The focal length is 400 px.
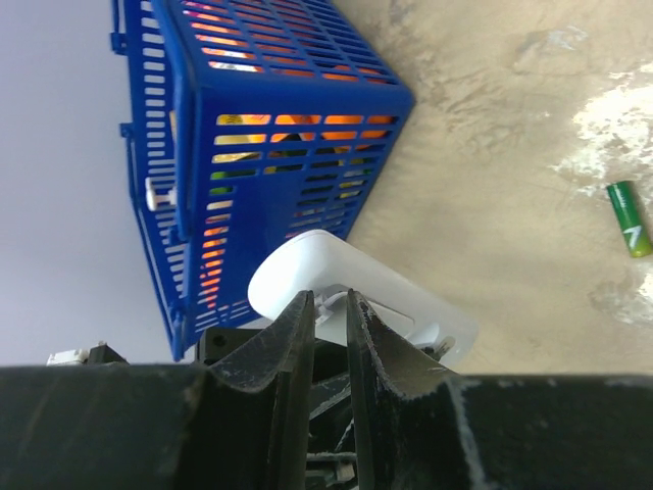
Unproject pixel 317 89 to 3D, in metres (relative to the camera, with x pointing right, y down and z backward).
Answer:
(-0.012, -0.115, -0.284)

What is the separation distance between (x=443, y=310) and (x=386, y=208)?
22.6 centimetres

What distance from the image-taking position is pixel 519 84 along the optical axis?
26.6 centimetres

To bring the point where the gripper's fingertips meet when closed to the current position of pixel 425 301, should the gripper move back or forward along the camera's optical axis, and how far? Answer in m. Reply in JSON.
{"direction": "forward", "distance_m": 0.045}

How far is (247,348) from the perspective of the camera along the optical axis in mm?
91

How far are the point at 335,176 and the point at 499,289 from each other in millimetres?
174

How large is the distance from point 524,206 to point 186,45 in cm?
24.0

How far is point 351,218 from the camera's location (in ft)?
1.482

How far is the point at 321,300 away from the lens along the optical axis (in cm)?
15.8

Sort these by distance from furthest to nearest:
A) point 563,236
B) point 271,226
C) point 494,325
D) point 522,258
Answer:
point 271,226
point 494,325
point 522,258
point 563,236

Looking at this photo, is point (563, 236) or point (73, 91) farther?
point (73, 91)

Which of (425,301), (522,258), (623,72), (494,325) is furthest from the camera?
(494,325)

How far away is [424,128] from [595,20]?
5.69 inches

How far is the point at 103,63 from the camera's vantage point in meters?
0.569

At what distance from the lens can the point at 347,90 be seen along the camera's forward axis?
300 mm

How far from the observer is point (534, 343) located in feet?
0.956

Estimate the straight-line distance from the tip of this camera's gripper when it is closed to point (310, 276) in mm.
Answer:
12

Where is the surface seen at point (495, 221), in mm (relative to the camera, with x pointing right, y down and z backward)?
(121, -23, -302)

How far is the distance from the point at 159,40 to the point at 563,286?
1.528 ft

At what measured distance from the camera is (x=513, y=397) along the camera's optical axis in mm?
33

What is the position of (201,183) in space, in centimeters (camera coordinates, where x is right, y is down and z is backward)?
(-9.4, -4.8, -28.3)

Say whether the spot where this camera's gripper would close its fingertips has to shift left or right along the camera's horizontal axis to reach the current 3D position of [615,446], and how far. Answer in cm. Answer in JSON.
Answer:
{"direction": "right", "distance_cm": 2.3}

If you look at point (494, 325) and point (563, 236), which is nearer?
point (563, 236)

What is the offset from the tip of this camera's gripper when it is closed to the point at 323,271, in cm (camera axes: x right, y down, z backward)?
(-0.3, -1.0, -0.3)

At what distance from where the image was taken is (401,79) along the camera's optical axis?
1.183 feet

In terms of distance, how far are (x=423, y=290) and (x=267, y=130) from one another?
0.161 m

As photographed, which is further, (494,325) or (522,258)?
(494,325)
